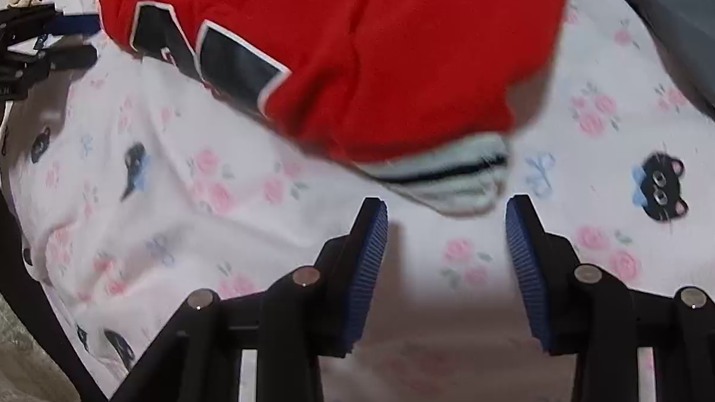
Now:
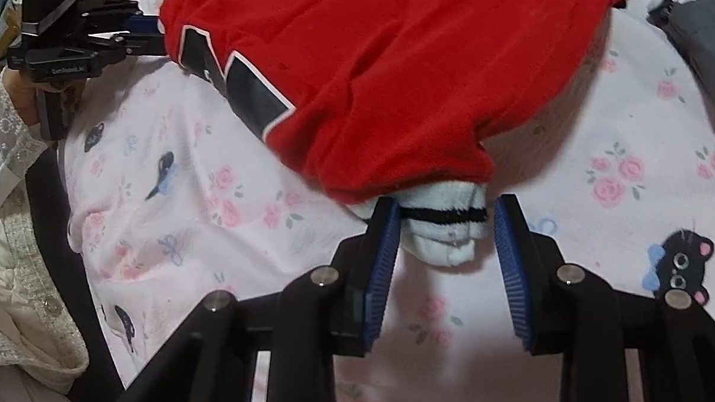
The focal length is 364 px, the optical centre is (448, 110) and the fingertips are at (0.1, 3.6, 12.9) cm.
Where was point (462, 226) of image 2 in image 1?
[488, 172]
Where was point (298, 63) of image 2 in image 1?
[280, 28]
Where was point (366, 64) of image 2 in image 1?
[354, 24]
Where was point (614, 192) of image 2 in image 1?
[596, 125]
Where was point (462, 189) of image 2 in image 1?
[488, 140]
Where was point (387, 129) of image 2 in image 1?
[406, 84]
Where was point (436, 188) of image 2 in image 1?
[466, 141]
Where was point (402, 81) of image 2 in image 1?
[407, 36]
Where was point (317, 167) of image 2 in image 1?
[332, 128]
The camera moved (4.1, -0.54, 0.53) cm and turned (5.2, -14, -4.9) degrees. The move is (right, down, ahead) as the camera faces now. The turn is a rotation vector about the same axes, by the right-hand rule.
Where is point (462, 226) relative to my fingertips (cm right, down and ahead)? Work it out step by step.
Same point in image 1: (488, 172)
Lens distortion: small
With the camera's turn undone = (488, 172) rotated by (-5.2, 14, 4.9) degrees = (577, 219)
Disparity in x = 577 − 462 = 115 px
Pixels from centre = 577 − 448 = 129 px
Depth = (focal length × move right − pixels from centre × move ahead) / disparity = (364 × 4.1 − 129 × 0.53) / 115 = (1492.4 − 68.37) / 115 = 1424.03 / 115 = 12.4 cm
Right of the camera ≈ 0.5 cm
Down from the camera ≈ 4.1 cm
Offset = (right, down, depth) − fingertips = (0.5, 4.1, 12.4) − (0.1, 3.6, 12.9) = (0.4, 0.5, -0.5) cm
Between the fingers? yes
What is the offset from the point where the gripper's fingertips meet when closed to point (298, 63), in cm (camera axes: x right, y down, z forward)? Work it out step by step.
Same point in image 1: (280, 28)
Lens distortion: large, but it mostly cancels out here
With the camera's turn undone = (280, 28) rotated by (-5.2, 14, 4.9) degrees = (386, 58)
Disparity in x = 386 − 298 = 88 px
Pixels from centre = 386 − 448 = -62 px
Depth = (focal length × move right − pixels from centre × move ahead) / disparity = (364 × 4.1 − (-62) × 0.53) / 88 = (1492.4 − (-32.86)) / 88 = 1525.26 / 88 = 17.3 cm
Right of the camera ≈ -7.6 cm
Down from the camera ≈ -2.4 cm
Offset = (right, down, depth) − fingertips = (-7.6, -2.4, 17.3) − (0.1, 3.6, 12.9) = (-7.7, -6.0, 4.4) cm
Between the fingers? no
